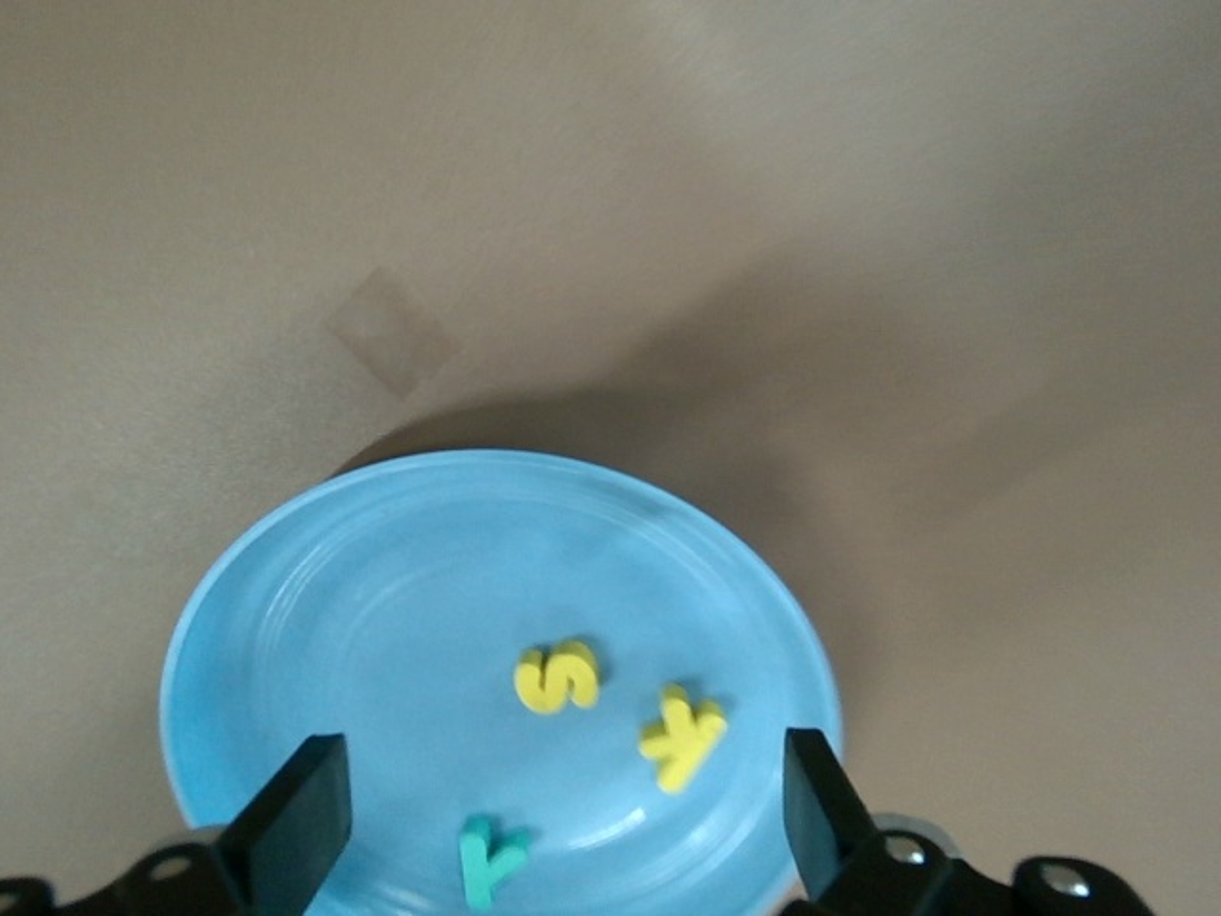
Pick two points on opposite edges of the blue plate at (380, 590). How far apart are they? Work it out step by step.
Physical span ~ 18.8 cm
Edges: (163, 683), (832, 683)
Span in pixels = 832 - 163 = 669 px
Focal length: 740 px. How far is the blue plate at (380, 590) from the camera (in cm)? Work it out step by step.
Distance from the camera = focal length * physical span / span in pixels = 740 * 18.8 / 669 = 20.8 cm
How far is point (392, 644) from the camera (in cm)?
22.3
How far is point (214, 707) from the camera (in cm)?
21.8
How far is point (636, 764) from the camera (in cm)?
23.8
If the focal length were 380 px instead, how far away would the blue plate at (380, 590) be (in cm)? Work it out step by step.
Distance from the camera = focal length * physical span / span in pixels = 380 * 18.8 / 669 = 10.7 cm
